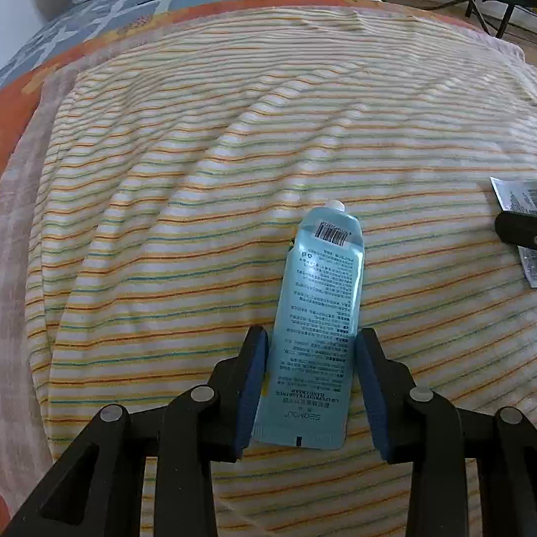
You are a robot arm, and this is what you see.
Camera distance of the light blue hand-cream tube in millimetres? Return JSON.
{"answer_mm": 106}

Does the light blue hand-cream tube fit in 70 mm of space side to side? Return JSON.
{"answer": true}

